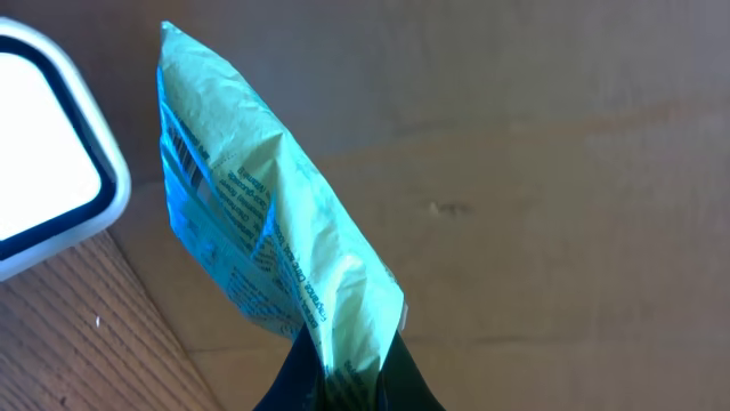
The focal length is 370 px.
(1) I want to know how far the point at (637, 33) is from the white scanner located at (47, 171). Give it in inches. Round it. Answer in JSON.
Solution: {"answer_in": 9}
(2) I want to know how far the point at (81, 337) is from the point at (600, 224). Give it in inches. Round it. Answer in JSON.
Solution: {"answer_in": 12}
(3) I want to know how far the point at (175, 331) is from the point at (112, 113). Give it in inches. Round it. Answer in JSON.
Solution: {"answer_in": 7}
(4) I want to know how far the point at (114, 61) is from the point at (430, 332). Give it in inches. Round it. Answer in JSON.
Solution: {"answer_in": 9}
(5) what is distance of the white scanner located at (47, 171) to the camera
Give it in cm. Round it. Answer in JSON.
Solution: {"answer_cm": 14}
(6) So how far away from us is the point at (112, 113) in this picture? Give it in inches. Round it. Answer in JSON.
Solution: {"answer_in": 8}
